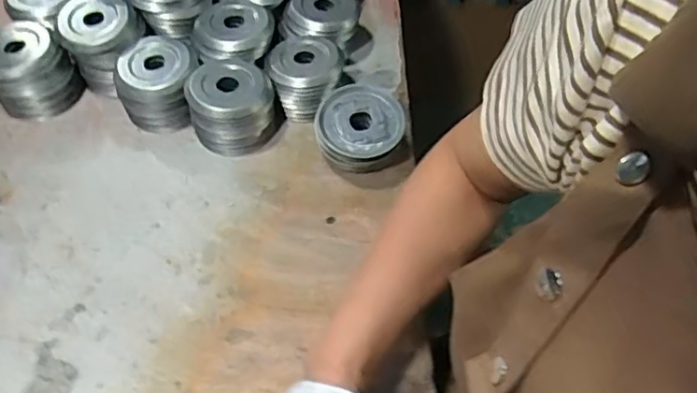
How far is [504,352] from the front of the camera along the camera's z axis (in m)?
0.32

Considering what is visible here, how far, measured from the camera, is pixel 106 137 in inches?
26.98

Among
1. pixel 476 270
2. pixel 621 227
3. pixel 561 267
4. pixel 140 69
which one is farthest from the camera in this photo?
pixel 140 69

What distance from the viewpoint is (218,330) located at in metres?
0.54

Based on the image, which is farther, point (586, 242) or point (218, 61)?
point (218, 61)

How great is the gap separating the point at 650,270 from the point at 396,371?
0.31 meters

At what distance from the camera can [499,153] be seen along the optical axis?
35.0 cm

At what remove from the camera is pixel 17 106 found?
2.254ft

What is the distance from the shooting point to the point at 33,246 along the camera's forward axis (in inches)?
23.43

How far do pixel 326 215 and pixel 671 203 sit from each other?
415mm

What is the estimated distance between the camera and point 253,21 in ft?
2.35

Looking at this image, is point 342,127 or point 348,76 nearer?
point 342,127

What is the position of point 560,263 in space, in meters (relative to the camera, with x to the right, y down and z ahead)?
(0.096, 0.030, 0.280)

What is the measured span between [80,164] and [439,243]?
40.7 cm

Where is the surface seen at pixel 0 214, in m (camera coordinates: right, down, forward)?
(-0.350, 0.018, 0.624)

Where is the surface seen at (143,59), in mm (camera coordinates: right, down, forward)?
(-223, -149, 675)

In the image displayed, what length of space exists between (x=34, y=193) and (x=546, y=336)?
54.2 centimetres

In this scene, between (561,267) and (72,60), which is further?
(72,60)

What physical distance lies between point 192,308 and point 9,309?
0.16m

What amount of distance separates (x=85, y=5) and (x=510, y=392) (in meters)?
0.63

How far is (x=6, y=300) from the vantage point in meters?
0.56

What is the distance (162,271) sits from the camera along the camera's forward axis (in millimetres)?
577

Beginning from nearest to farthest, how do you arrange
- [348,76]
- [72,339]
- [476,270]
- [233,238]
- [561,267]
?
[561,267] → [476,270] → [72,339] → [233,238] → [348,76]
